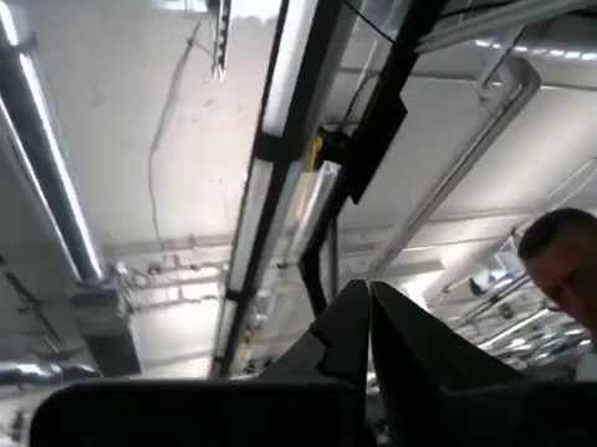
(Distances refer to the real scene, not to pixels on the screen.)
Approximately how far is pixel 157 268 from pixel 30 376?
1.646 meters

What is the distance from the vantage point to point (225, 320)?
2.851m

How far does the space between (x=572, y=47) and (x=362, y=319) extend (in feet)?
8.073

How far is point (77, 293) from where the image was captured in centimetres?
291.0

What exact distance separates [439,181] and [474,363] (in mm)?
3562

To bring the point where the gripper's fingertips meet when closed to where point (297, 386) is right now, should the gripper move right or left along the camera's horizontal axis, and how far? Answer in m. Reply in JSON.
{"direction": "left", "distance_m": 0.019}

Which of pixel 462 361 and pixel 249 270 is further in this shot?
pixel 249 270

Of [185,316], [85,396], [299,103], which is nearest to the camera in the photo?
[85,396]

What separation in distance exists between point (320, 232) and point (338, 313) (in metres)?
0.901

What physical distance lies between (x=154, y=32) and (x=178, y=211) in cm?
133.4

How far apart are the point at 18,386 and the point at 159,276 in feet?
5.728

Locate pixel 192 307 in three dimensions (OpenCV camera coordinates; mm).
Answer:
(-986, 786, 3849)

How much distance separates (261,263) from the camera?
2.159 m

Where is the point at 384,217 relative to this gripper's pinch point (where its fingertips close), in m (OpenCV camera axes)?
(0.790, -0.072, 3.603)

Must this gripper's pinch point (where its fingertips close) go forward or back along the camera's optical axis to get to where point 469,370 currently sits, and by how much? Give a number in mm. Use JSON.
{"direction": "back", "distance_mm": 49}

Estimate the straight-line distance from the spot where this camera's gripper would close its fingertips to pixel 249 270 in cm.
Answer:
213.8

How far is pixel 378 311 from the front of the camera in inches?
3.42

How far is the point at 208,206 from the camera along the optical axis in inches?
117.60

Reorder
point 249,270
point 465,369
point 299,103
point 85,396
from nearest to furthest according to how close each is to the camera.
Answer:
point 85,396 < point 465,369 < point 299,103 < point 249,270

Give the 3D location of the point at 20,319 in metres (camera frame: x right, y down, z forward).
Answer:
(-2.208, 0.770, 3.368)

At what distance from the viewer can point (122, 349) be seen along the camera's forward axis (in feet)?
12.154

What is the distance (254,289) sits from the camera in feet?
7.855

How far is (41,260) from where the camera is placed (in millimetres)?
2894

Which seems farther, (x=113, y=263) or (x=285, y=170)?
(x=113, y=263)

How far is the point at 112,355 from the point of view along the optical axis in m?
3.764

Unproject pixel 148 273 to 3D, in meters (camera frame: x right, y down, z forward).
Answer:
(-1.231, 0.417, 3.431)

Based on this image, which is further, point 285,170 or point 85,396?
point 285,170
